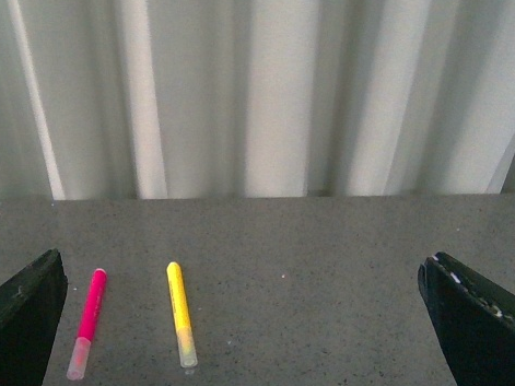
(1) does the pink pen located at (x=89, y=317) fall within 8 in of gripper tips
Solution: nope
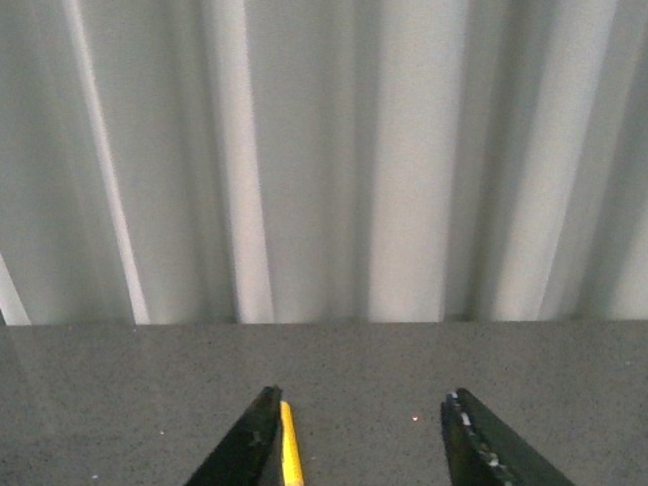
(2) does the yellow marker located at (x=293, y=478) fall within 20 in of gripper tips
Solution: yep
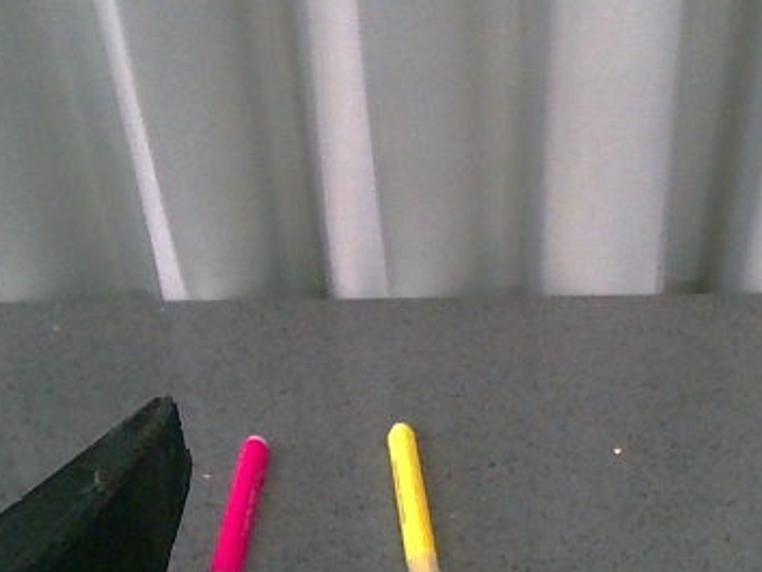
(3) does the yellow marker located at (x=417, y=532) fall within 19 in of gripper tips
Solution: yep
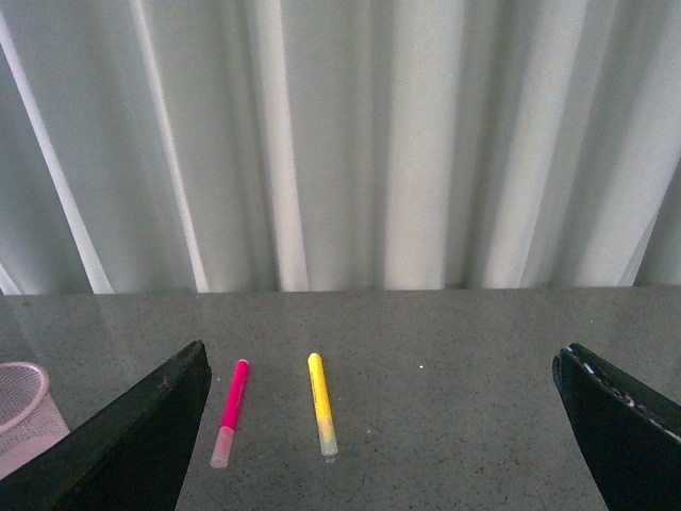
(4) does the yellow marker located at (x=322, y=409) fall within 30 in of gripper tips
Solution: yep
